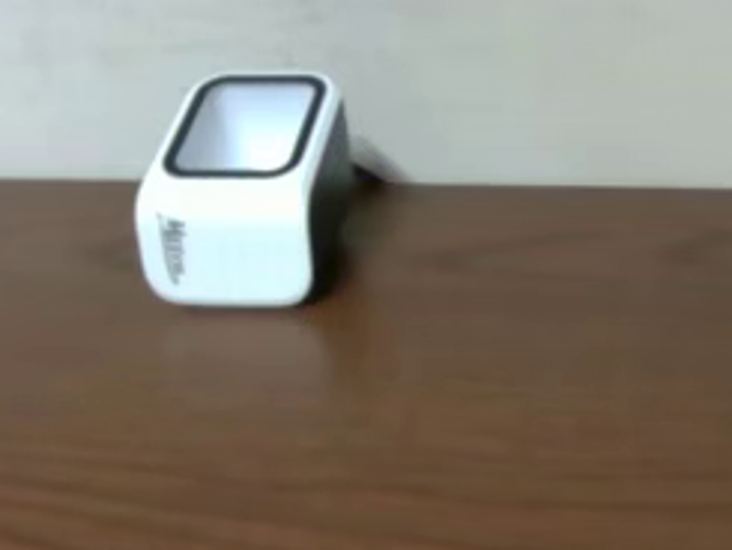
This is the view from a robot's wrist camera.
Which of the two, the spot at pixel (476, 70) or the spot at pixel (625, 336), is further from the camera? spot at pixel (476, 70)
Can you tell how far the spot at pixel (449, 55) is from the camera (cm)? 58.0
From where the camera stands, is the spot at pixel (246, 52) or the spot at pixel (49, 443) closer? spot at pixel (49, 443)
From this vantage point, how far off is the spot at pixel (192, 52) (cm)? 62.9
